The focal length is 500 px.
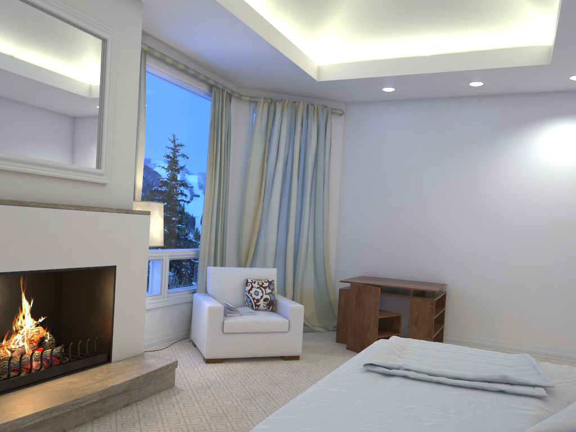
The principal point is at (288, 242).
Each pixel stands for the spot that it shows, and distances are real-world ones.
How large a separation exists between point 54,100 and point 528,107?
4.17 meters

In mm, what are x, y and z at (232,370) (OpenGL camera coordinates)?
(-412, -945, -3670)

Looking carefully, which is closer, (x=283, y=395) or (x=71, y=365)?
(x=71, y=365)

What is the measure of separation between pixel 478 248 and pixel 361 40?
2301 mm

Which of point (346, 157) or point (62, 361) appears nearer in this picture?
point (62, 361)

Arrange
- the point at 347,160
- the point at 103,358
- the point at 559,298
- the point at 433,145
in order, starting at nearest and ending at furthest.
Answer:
the point at 103,358 < the point at 559,298 < the point at 433,145 < the point at 347,160

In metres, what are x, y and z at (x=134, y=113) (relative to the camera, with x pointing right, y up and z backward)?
(-1.01, 0.85, -3.29)

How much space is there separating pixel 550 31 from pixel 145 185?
11.5ft

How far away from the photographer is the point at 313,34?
4.48 metres

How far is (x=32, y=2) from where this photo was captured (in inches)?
99.8

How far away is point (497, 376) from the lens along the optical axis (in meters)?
1.86

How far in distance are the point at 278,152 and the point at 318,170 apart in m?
0.48

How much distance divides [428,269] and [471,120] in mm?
1563

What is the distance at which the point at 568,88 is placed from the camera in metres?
4.56

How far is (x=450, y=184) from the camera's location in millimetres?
5083

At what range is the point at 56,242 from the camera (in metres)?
2.68

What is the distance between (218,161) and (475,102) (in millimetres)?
2623

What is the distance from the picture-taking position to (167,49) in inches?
162

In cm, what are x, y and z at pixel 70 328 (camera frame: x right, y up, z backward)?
(-142, -56, -326)

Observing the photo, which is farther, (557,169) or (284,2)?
(557,169)

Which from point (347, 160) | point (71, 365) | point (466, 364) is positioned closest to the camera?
point (466, 364)

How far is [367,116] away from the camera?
214 inches

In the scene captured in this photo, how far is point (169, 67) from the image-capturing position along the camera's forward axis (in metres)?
4.14
